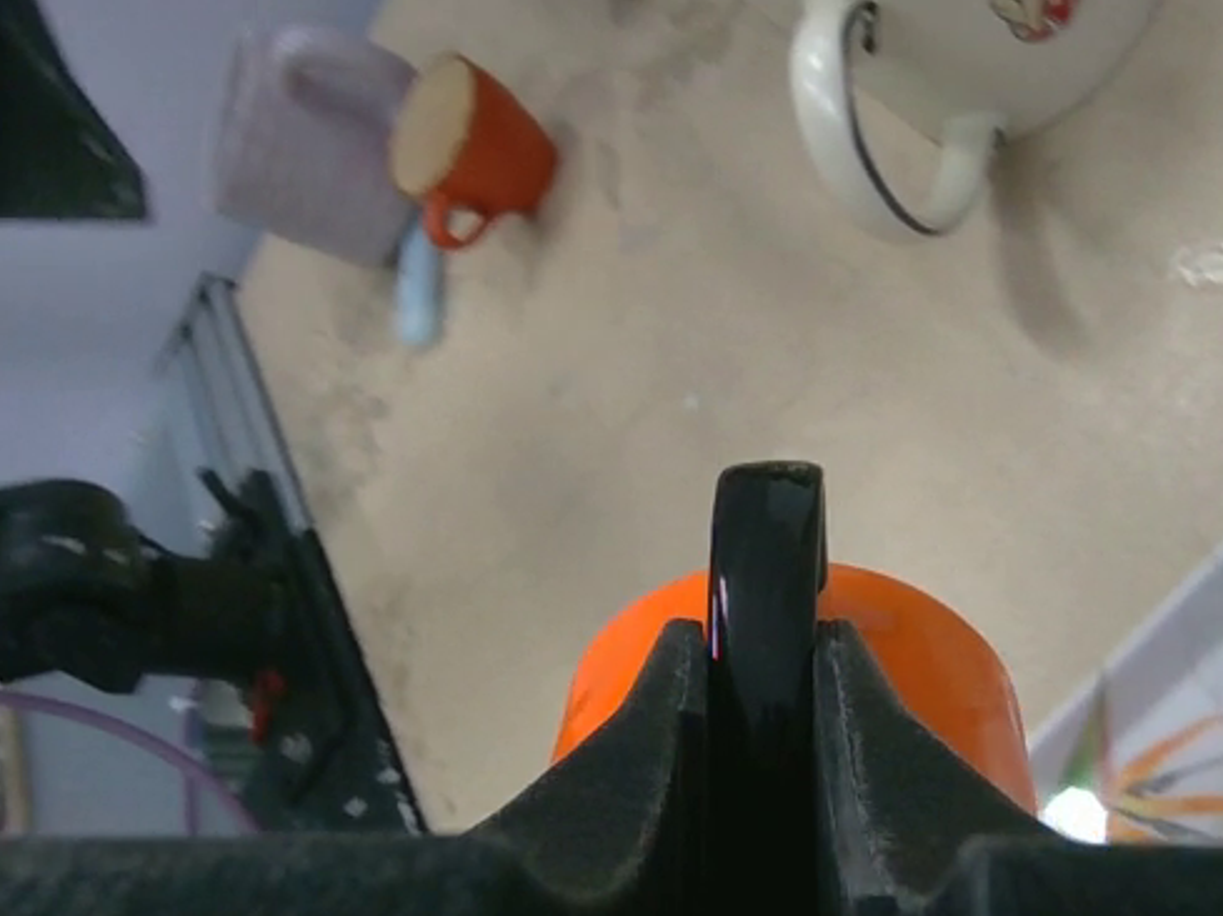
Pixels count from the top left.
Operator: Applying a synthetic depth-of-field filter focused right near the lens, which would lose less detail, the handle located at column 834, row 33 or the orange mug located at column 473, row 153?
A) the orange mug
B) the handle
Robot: B
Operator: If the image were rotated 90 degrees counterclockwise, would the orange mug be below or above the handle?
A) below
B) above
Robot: A
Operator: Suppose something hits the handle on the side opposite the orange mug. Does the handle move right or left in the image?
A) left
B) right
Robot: A
